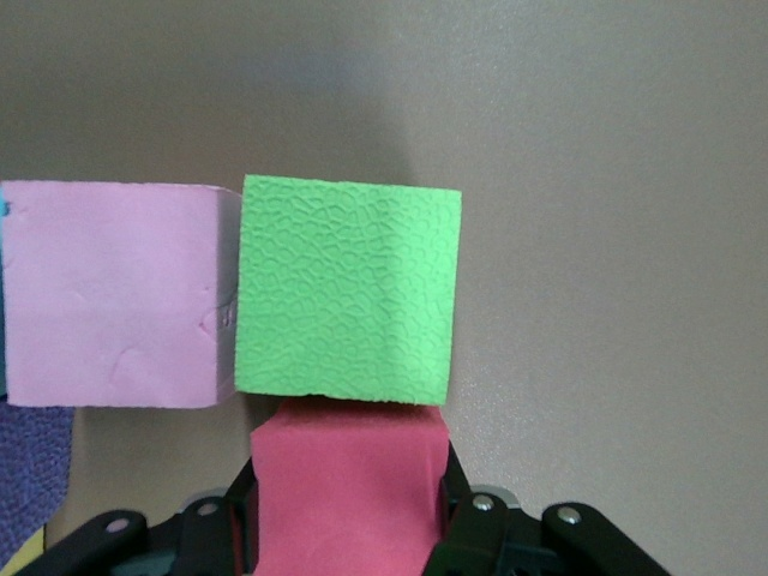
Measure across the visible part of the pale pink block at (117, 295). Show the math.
Physical size: about 6.2 cm
Endpoints: (116, 406), (120, 184)
Size in the image = sqrt((120 - 116)^2 + (406 - 184)^2) = 222 px
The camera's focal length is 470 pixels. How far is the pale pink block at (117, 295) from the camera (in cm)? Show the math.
Depth = focal length * physical size / size in the image = 470 * 6.2 / 222 = 13.1 cm
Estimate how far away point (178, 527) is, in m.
0.11
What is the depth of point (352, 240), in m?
0.13
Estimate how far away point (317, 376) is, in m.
0.13
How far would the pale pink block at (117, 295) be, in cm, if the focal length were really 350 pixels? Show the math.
Depth = focal length * physical size / size in the image = 350 * 6.2 / 222 = 9.8 cm
